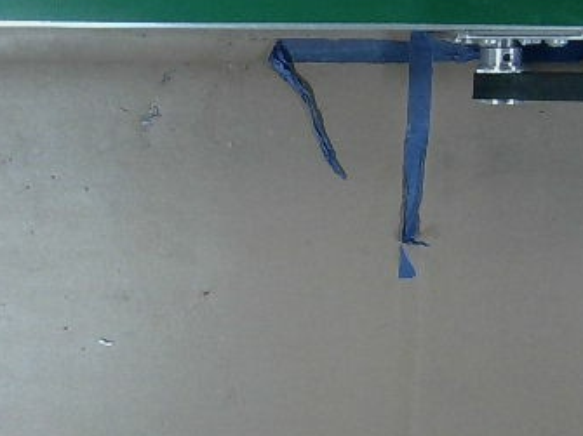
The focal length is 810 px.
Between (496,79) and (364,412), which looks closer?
(496,79)

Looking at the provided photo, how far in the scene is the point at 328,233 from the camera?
0.369 m

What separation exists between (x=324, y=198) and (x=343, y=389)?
0.305ft

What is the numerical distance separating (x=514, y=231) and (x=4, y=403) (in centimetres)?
25.3

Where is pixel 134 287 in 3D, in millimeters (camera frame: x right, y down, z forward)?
(-73, 32, 374)

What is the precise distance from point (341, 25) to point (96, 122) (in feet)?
0.429

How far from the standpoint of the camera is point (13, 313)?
0.376 meters

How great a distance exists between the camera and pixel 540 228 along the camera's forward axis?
1.212 feet

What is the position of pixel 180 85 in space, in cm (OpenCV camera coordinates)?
(-4.9, -5.8, 35.5)

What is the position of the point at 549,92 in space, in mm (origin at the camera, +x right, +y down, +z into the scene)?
(98, -48, 309)

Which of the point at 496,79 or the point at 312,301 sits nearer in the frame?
the point at 496,79

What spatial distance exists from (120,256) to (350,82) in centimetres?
13.1

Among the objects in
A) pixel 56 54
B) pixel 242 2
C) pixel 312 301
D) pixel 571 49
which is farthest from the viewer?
pixel 312 301

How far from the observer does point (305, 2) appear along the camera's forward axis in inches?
11.03

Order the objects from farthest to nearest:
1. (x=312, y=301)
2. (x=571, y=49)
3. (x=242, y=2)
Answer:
(x=312, y=301), (x=571, y=49), (x=242, y=2)

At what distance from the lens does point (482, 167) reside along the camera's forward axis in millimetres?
364

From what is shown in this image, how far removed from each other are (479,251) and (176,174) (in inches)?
5.59

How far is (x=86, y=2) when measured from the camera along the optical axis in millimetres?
280

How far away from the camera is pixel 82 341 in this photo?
379 millimetres

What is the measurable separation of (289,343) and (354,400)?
42 millimetres

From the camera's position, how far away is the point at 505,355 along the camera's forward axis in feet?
1.252

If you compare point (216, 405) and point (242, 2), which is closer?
point (242, 2)

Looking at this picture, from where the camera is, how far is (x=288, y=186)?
36.5 cm
